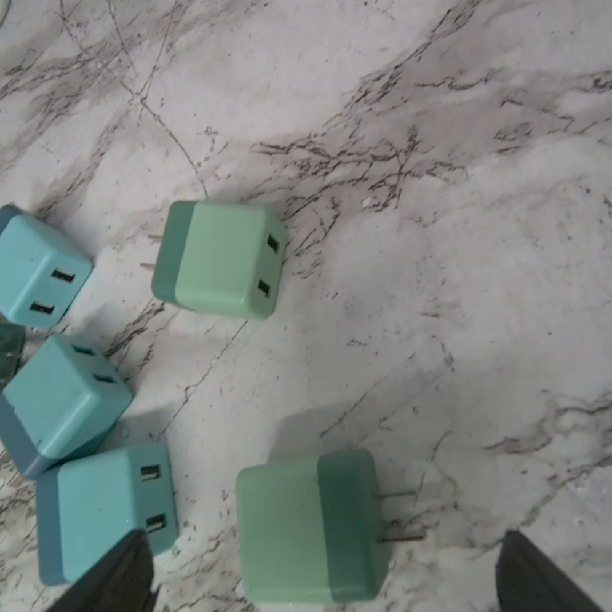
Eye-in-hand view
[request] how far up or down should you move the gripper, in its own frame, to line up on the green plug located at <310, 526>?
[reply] 0.028 metres down
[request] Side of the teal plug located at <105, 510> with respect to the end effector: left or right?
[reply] left
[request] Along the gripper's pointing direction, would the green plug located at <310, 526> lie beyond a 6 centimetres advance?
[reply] nope
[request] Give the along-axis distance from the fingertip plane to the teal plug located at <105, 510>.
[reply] 0.048 metres
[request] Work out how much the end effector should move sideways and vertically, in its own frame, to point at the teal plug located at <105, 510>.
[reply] 0.082 metres left, 0.042 metres down
